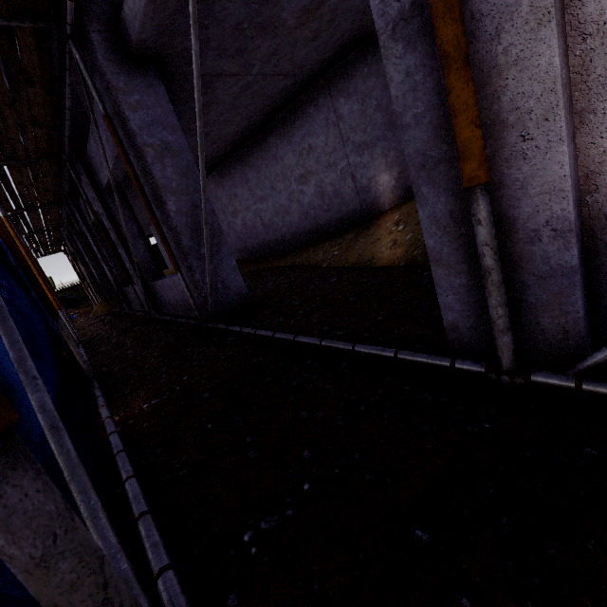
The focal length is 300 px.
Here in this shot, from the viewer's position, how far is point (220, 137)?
7574 mm

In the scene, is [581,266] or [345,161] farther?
[345,161]

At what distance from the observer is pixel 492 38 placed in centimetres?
110

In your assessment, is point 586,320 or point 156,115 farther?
point 156,115

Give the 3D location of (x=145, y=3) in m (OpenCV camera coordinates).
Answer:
(-1.57, -2.99, 3.02)

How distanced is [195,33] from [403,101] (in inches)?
64.0

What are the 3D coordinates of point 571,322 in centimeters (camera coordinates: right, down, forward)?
(115, 8, 130)

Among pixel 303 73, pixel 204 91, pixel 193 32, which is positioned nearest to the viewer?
pixel 193 32

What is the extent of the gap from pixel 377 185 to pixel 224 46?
11.7 ft

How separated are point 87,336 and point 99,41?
720cm

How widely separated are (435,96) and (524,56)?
317mm

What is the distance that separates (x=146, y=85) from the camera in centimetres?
385

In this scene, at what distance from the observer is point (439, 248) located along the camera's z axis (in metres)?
1.58

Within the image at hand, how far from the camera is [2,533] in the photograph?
0.35 metres

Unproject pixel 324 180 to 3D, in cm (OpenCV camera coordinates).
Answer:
(51, -294, 727)

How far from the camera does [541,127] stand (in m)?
1.11

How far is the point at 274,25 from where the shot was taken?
159 inches

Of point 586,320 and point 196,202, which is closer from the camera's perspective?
point 586,320

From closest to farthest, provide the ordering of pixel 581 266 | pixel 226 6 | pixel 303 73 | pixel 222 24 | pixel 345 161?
pixel 581 266 < pixel 226 6 < pixel 222 24 < pixel 303 73 < pixel 345 161

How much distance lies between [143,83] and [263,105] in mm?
3303

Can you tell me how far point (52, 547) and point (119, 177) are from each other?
7466 millimetres

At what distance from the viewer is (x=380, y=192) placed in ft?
20.7

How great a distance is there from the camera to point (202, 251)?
169 inches
